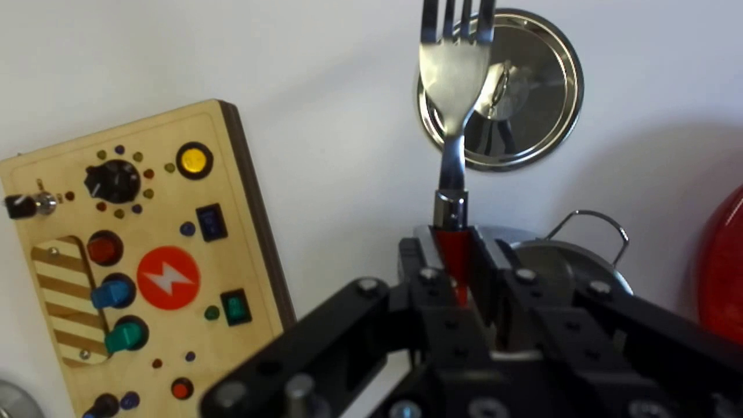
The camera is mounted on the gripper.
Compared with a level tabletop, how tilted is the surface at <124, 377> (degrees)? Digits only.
1
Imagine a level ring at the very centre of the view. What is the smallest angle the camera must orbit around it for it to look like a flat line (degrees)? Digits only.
83
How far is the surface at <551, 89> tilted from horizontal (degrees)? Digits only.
2
